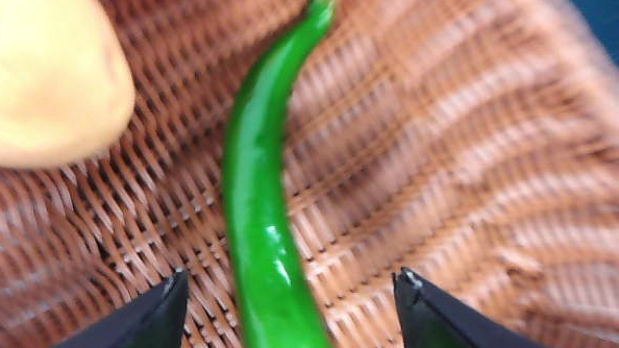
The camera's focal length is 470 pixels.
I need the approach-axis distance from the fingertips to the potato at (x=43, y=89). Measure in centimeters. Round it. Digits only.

3

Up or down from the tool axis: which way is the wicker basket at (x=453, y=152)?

up

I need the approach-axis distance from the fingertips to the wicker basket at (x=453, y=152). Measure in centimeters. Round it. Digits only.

7

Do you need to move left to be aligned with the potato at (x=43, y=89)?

yep

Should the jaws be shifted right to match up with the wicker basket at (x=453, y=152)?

yep

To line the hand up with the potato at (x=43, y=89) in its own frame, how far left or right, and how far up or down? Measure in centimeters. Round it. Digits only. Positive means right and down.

(-7, -5)

